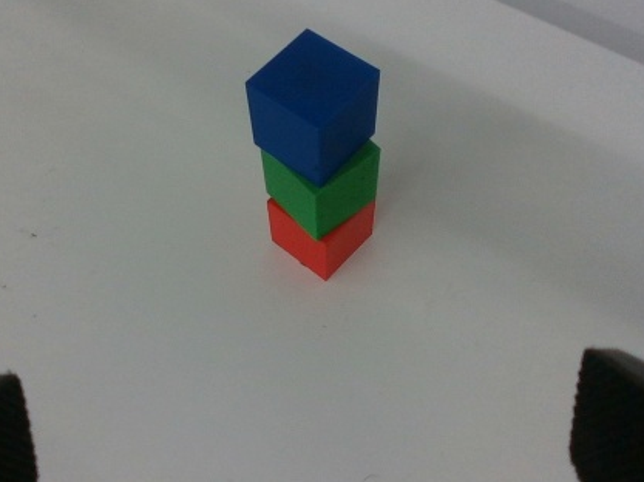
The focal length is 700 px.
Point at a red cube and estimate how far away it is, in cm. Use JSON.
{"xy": [317, 244], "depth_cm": 43.9}
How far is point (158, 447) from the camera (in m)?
0.418
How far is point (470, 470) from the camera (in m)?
0.401
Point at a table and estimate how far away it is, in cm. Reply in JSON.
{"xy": [94, 152], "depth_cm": 52.7}
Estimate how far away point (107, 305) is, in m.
0.465
